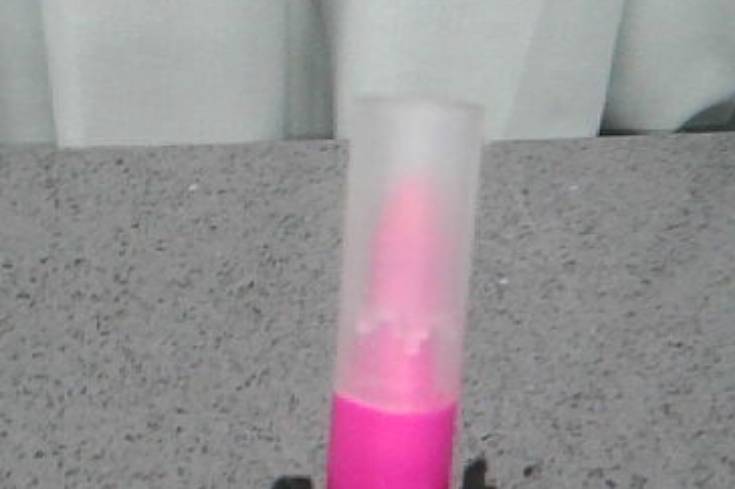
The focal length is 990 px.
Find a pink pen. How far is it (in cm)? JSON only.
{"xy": [416, 150], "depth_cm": 9.6}
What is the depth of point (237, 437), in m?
0.299
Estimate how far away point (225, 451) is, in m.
0.294
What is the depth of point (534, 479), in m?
0.308
